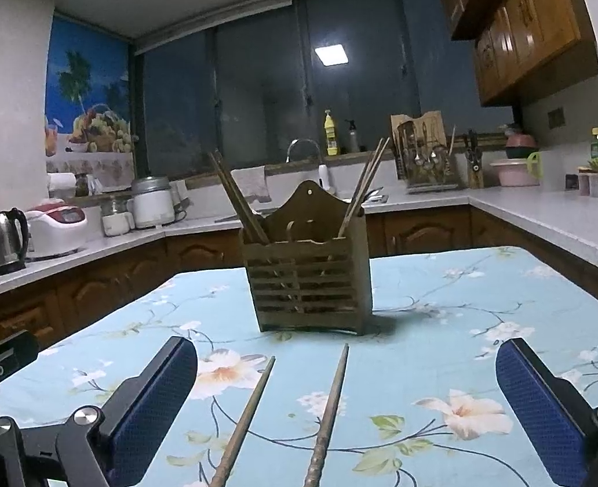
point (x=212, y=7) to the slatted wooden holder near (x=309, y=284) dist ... 2.47m.
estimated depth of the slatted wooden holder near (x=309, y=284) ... 0.42m.
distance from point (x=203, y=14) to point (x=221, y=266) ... 1.84m.
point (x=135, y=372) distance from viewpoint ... 0.37m.
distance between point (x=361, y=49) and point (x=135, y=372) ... 2.17m.
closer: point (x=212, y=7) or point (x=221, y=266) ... Point (x=221, y=266).
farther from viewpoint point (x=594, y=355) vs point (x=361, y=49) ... Point (x=361, y=49).
